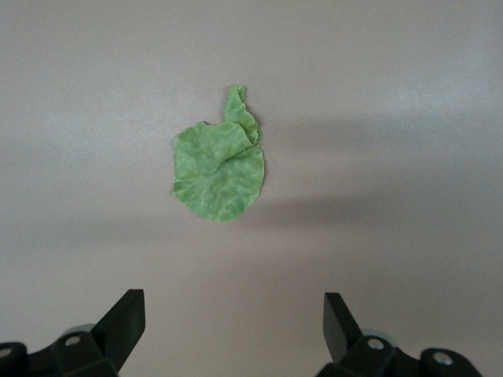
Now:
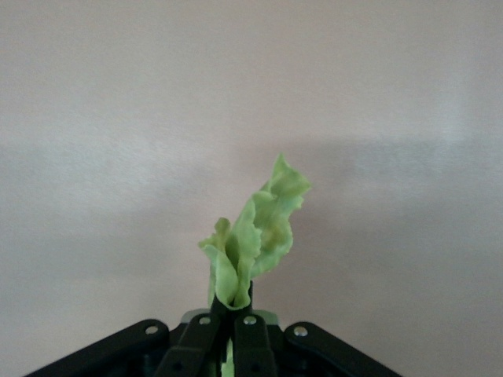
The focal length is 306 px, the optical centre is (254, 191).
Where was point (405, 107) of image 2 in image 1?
[444, 13]
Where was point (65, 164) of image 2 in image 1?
[171, 75]
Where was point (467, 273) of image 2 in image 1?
[491, 153]
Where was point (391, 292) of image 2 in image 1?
[429, 170]
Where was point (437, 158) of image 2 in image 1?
[470, 56]
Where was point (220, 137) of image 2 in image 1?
[293, 47]
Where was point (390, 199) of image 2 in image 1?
[429, 93]
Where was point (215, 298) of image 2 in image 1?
on the gripper
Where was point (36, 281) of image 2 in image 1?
[152, 171]
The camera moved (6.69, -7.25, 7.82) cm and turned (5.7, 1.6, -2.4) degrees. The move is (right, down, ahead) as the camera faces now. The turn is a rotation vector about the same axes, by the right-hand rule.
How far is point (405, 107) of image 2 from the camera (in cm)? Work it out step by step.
In image 1: (444, 13)
Lens distortion: small
Without the rotation = (444, 13) rotated by (-5.7, -1.6, 2.4) degrees = (430, 61)
Shift in y = 61 - 107 = -46 px
Pixels from centre = 61 - 191 = -130 px
Depth = (focal length × move down - pixels from centre × move ahead) / shift = (306 × (-7.25) - (-130) × 7.82) / (-46) = (-2218.5 - (-1016.6)) / (-46) = -1201.9 / (-46) = 26.1 cm
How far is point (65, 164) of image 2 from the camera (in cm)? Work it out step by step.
In image 1: (171, 75)
Lens distortion: small
Without the rotation = (171, 75) rotated by (-5.7, -1.6, 2.4) degrees = (169, 104)
Shift in x = 169 - 65 = 104 px
Pixels from centre = 169 - 254 = -85 px
Depth = (focal length × move right - pixels from centre × move ahead) / shift = (306 × 6.69 - (-85) × 7.82) / 104 = (2047.14 - (-664.7)) / 104 = 2711.84 / 104 = 26.1 cm
